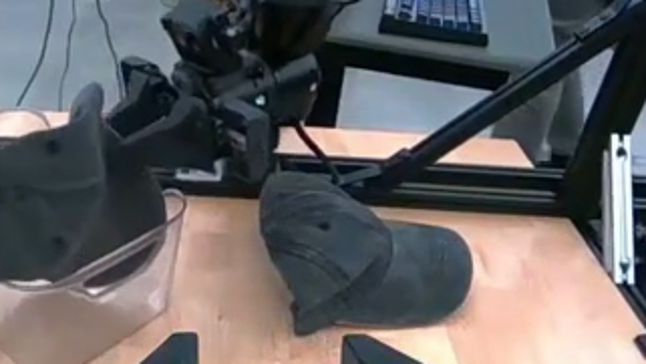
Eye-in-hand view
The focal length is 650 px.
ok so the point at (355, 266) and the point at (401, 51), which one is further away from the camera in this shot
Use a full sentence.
Of the pair the point at (355, 266) and the point at (401, 51), the one farther out is the point at (401, 51).

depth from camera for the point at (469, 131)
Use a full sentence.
The distance between the lens and the point at (469, 131) is 72.6 cm.

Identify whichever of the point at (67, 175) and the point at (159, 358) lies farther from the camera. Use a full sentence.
When the point at (67, 175) and the point at (159, 358) are compared by camera distance, the farther is the point at (67, 175).

